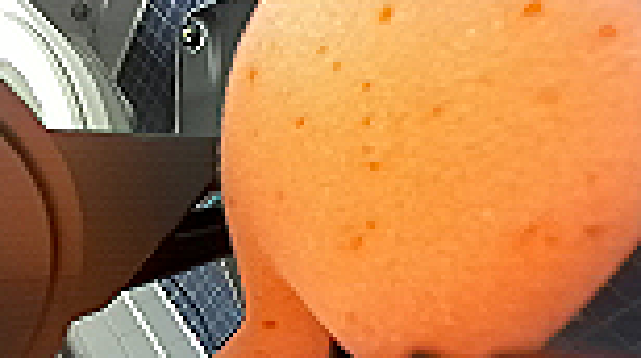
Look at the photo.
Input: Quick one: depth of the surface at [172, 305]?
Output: Maybe 0.98 m.
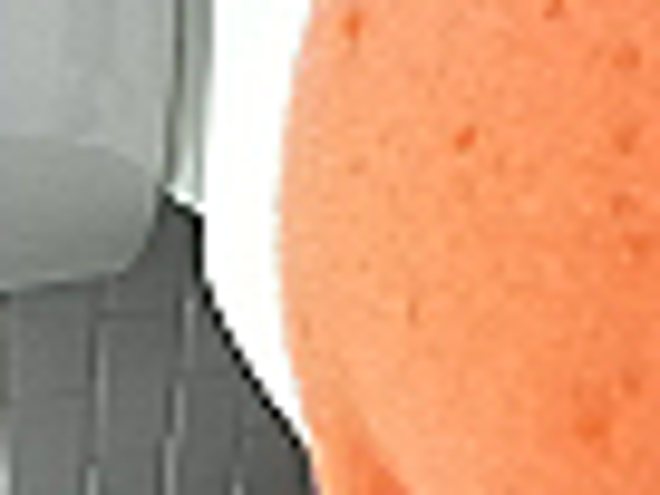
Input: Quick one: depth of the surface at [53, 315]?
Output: Maybe 0.83 m.
